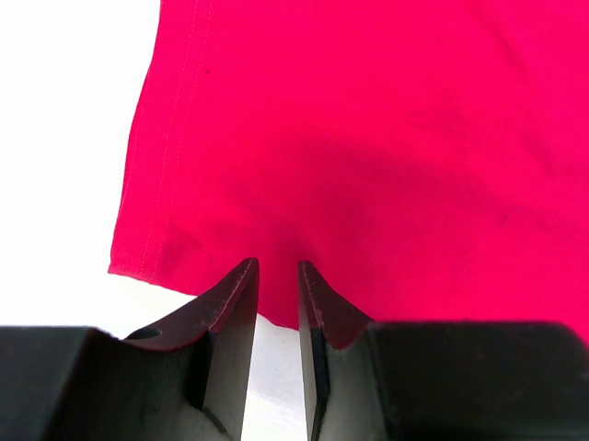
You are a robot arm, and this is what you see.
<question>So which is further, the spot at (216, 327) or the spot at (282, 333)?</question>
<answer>the spot at (282, 333)</answer>
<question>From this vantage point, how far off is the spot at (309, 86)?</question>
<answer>about 16.1 cm</answer>
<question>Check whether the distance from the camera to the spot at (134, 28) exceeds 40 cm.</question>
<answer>no</answer>
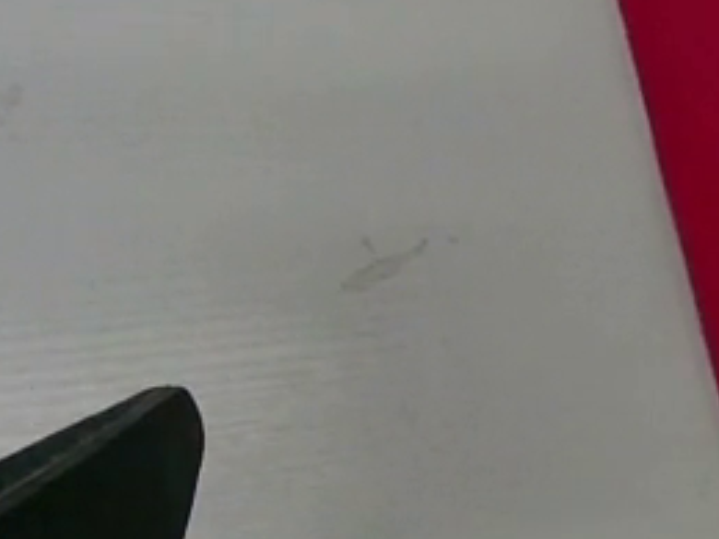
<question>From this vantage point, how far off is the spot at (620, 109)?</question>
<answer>about 35.2 cm</answer>
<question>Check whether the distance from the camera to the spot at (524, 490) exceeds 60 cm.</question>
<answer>no</answer>
